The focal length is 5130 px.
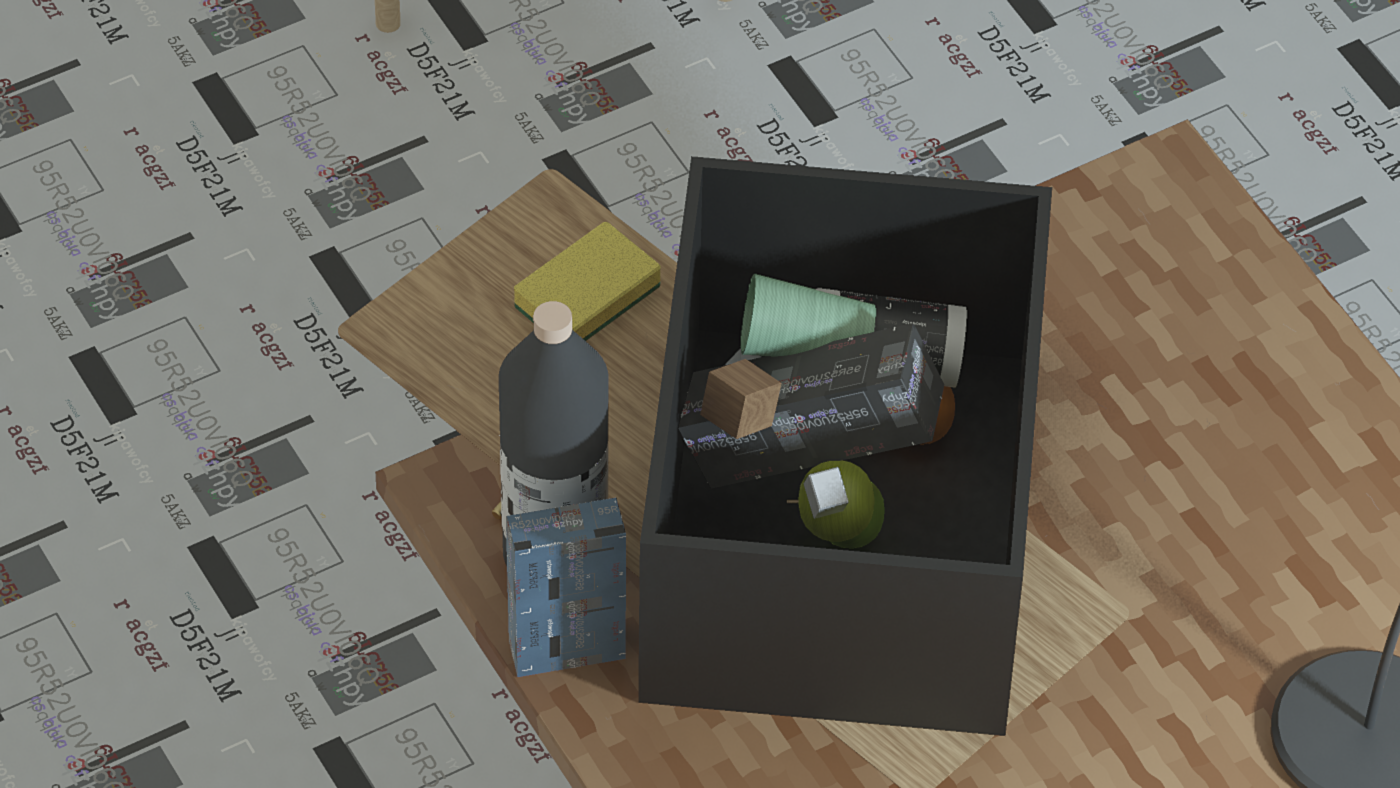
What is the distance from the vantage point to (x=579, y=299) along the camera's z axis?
14.459 feet

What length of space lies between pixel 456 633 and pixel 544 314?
1.24m

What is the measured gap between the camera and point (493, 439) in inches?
171.19

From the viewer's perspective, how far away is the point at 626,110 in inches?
222.81

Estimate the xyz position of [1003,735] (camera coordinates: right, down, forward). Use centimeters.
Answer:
(24.6, 27.7, 416.9)

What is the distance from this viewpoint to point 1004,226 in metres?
4.27

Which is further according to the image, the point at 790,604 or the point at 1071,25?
the point at 1071,25

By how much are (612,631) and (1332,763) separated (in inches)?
23.29

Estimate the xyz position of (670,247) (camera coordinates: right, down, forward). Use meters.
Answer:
(-0.032, -0.158, 5.540)

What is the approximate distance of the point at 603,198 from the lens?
558.1 centimetres

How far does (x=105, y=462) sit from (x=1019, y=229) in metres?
1.41

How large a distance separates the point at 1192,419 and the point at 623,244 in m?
0.51

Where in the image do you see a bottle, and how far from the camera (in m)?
(552, 419), 4.067 m

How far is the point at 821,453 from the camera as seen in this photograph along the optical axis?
4198 mm

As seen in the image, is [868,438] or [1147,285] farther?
[1147,285]

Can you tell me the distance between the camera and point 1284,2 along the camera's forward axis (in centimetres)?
577.3

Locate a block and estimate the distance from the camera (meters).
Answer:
(826,493), 4.133 meters

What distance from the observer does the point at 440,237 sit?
5544mm

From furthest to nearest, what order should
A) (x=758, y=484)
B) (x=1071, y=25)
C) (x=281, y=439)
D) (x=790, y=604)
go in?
1. (x=1071, y=25)
2. (x=281, y=439)
3. (x=758, y=484)
4. (x=790, y=604)
